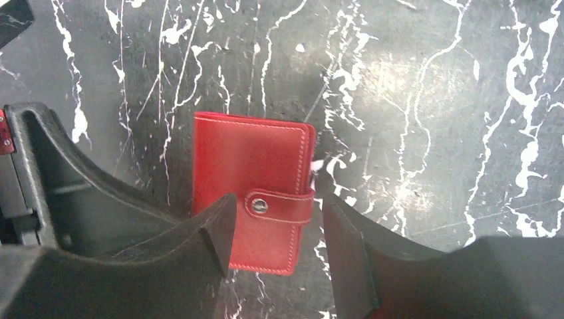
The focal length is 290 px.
Relative to the camera, the point at <107, 212> sits at a depth of 14.4 cm.
The segment joining the point at <58, 157> and the point at <107, 212> has a length of 3.4 cm.
A string stretched from the point at <295, 290> to the point at <153, 173> would measure 13.8 cm.
From the lens, the point at <26, 229> is about 12.1 cm away.
The range from the camera to the point at <58, 157> is 12.8 cm.
